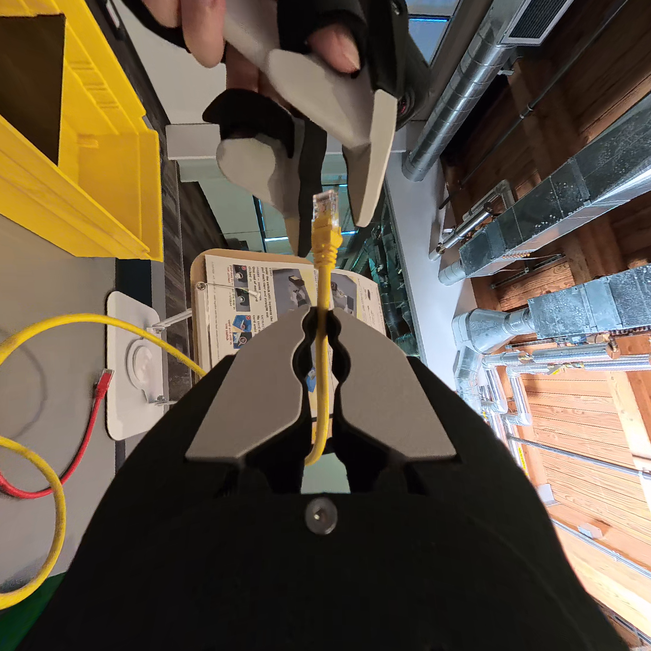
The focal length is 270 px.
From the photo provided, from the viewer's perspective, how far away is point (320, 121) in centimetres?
11.2

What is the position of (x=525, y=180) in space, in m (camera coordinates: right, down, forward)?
(1.950, -1.420, 2.670)

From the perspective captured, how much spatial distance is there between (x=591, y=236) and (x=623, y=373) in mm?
978

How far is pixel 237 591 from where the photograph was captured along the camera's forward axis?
42 millimetres

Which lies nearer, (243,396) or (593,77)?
(243,396)

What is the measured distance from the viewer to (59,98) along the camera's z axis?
0.254 meters

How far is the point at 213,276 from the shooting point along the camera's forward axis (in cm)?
43.5

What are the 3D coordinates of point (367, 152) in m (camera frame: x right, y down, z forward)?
(0.018, -0.075, 0.118)

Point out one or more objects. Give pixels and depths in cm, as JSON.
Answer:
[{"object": "illustrated instruction sheet", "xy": [246, 310], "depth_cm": 45.6}]

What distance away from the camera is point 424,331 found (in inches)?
117.04

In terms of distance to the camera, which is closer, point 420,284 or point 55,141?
point 55,141

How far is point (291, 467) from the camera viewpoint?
76mm

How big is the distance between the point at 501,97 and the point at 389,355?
3.921 m

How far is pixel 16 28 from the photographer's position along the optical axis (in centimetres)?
26.2

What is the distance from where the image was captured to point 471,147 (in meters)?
3.253

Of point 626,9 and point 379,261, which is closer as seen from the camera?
point 626,9

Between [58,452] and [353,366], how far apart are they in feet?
1.266

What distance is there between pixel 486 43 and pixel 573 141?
0.992 meters
